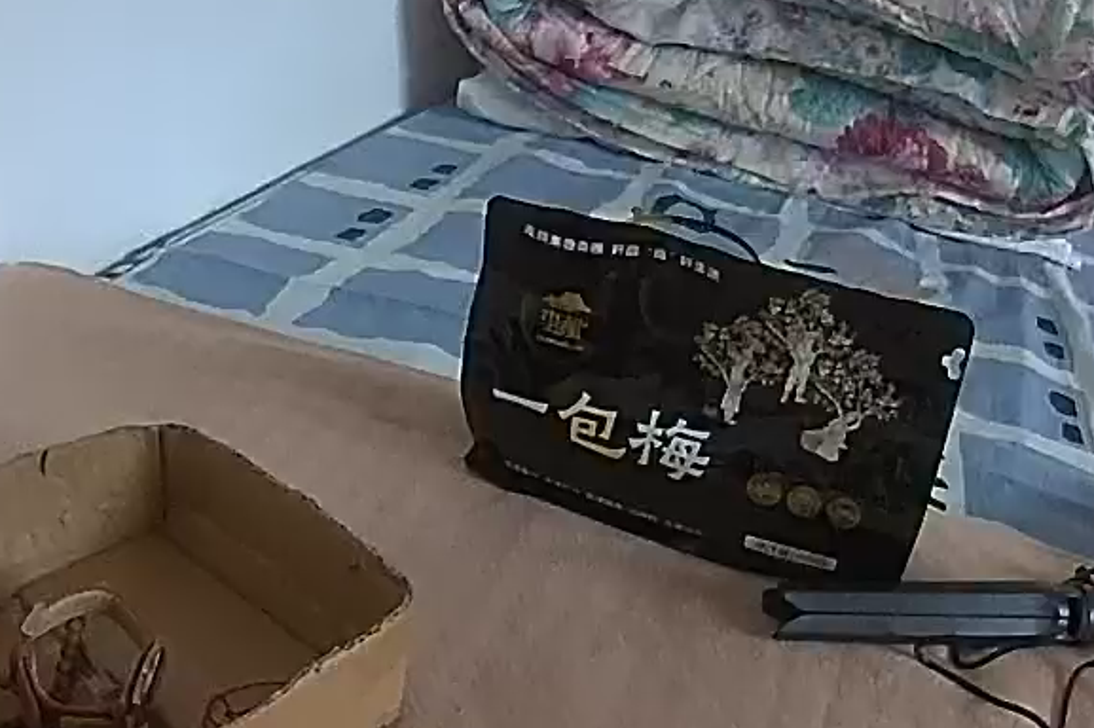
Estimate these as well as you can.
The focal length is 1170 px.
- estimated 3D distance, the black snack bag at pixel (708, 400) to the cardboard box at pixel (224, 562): 23.4 centimeters
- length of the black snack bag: 23.6 centimeters
